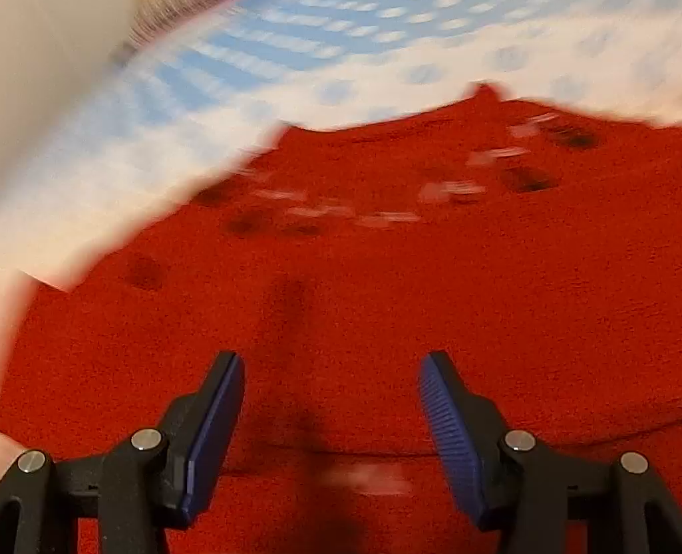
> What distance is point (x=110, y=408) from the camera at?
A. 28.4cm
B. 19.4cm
B
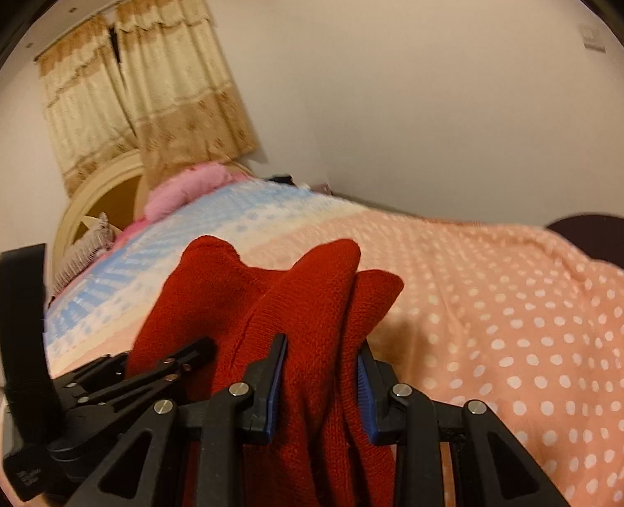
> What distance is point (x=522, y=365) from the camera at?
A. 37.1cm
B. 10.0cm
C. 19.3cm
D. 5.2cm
B
